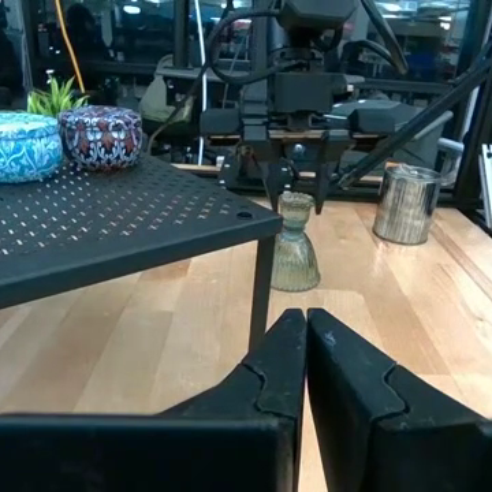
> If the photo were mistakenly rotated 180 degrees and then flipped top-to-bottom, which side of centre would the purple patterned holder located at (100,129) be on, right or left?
right
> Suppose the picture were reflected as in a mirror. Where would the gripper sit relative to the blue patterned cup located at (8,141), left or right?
left
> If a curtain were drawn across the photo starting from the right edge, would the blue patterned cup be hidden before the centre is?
no
